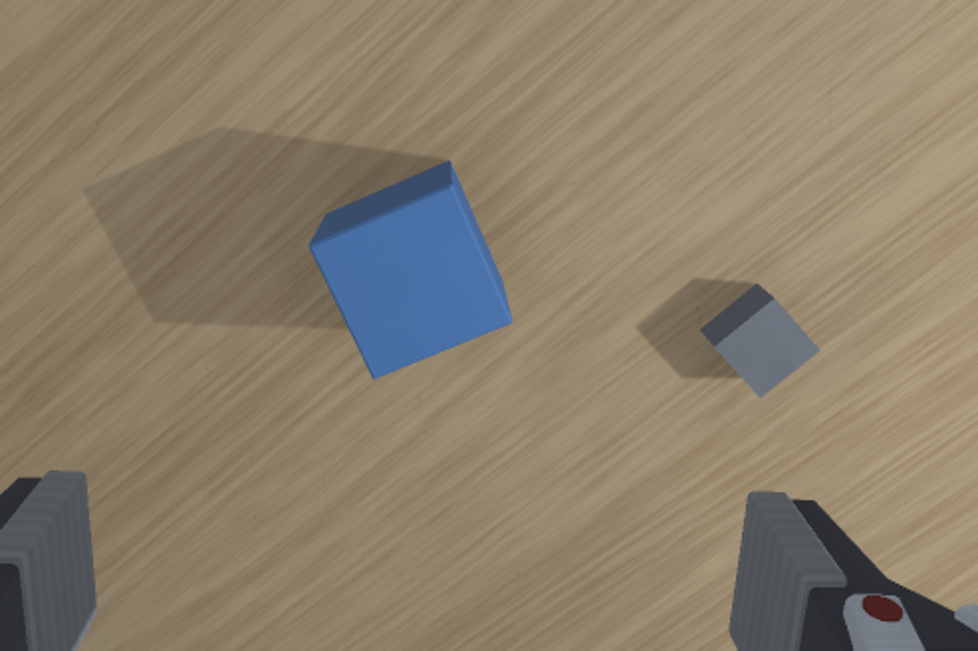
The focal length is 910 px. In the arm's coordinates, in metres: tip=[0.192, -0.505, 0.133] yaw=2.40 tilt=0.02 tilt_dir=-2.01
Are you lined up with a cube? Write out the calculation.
Cube: at (411, 270)
Where the gripper would land: (426, 275)
Gap right in the picture ~ -0.004 m
Gap up in the picture ~ 0.002 m
Picture right, in the arm's axes = (cos(yaw), sin(yaw)) = (cos(2.40), sin(2.40)) = (-0.737, 0.675)
Picture up, in the arm's axes = (-sin(yaw), cos(yaw)) = (-0.675, -0.737)
Move = gap right * picture right + gap up * picture up = -0.004 * (-0.737, 0.675) + 0.002 * (-0.675, -0.737) = (0.002, -0.004) m
Target = tip + move = (0.192, -0.505) + (0.002, -0.004) = (0.194, -0.509) m
Length of the move = sqrt(0.002**2 + (-0.004)**2) = 0.004 m
Lined up (within 0.02 m)? 0.004 < 0.02, so yes
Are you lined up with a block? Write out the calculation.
Block: at (760, 340)
Where the gripper would land: (426, 275)
Gap right in the picture ~ 0.124 m
Gap up in the picture ~ -0.030 m
Picture right, in the arm's axes = (cos(yaw), sin(yaw)) = (cos(2.40), sin(2.40)) = (-0.737, 0.675)
Picture up, in the arm's axes = (-sin(yaw), cos(yaw)) = (-0.675, -0.737)
Move = gap right * picture right + gap up * picture up = 0.124 * (-0.737, 0.675) + (-0.030) * (-0.675, -0.737) = (-0.071, 0.106) m
Target = tip + move = (0.192, -0.505) + (-0.071, 0.106) = (0.121, -0.399) m
Length of the move = sqrt((-0.071)**2 + 0.106**2) = 0.128 m
Lined up (within 0.02 m)? 0.128 >= 0.02, so no
